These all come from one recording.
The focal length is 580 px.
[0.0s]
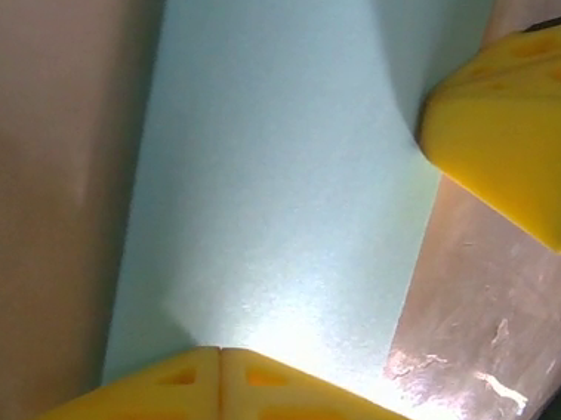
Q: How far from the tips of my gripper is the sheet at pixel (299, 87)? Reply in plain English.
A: Around 50 mm, I'd say.
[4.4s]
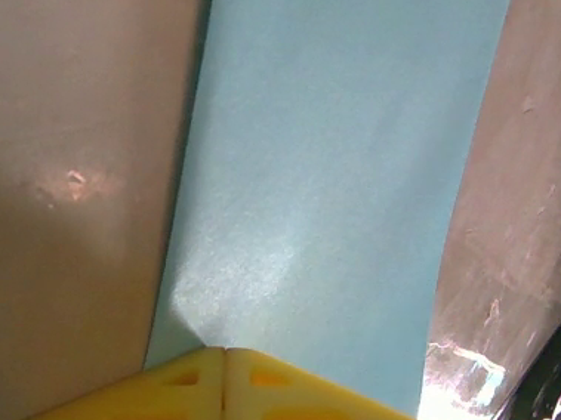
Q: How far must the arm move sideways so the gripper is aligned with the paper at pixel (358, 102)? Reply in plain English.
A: Probably 23 mm to the right.
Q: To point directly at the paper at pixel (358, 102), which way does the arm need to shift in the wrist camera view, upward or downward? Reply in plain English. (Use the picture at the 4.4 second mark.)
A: The gripper should go up.
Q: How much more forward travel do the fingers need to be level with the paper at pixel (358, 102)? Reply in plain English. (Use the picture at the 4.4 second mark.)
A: 25 mm in the pointing direction.
